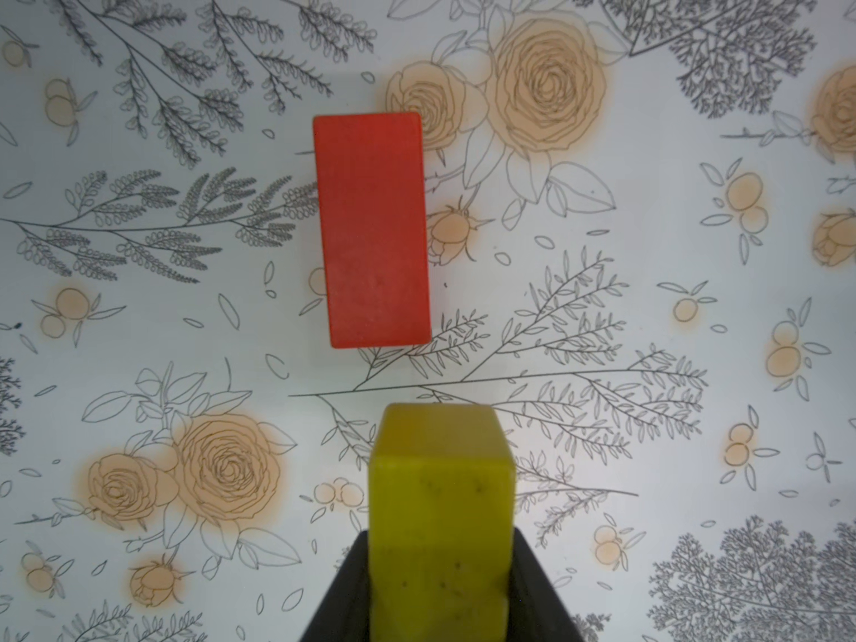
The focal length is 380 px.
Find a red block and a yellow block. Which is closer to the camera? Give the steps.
Red block: at (369, 150), depth ≈ 10.1 cm
Yellow block: at (440, 469), depth ≈ 6.9 cm
Depths: 6.9 < 10.1
Closer to the camera: yellow block
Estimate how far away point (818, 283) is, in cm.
13.7
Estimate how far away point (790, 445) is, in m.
0.15
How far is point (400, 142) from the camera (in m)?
0.10
